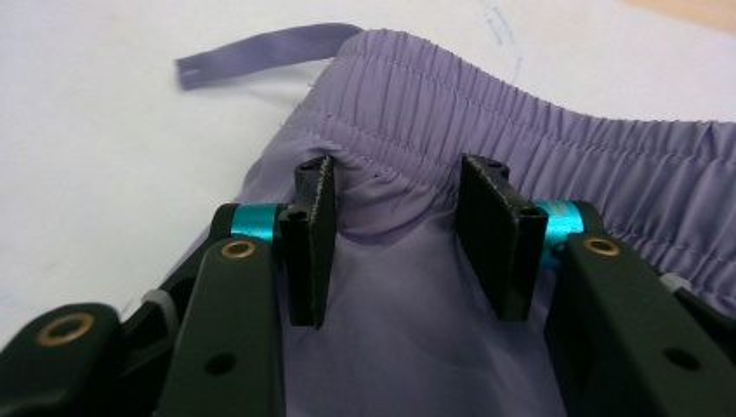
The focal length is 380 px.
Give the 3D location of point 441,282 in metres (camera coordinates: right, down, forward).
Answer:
(0.019, 0.019, 0.096)

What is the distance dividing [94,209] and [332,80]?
0.09 metres

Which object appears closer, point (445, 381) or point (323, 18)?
point (445, 381)

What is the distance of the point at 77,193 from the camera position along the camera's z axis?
0.400 ft

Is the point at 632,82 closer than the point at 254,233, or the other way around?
the point at 254,233

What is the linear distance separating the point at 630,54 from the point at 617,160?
76 millimetres

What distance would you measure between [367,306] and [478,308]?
2.7cm

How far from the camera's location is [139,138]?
0.13 metres

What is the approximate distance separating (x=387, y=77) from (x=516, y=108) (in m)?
0.04

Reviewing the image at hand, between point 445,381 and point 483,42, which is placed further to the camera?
point 483,42

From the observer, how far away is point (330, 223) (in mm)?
94

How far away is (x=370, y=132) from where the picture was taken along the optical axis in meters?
0.10

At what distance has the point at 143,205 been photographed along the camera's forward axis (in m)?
0.12

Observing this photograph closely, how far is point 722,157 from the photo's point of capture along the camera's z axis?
0.292ft

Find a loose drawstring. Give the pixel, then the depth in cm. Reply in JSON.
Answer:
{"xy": [261, 49], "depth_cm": 13.6}

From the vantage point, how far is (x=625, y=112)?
13.4 cm

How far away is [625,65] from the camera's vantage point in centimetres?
14.3

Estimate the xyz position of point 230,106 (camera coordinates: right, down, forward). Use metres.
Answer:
(-0.049, -0.036, 0.136)
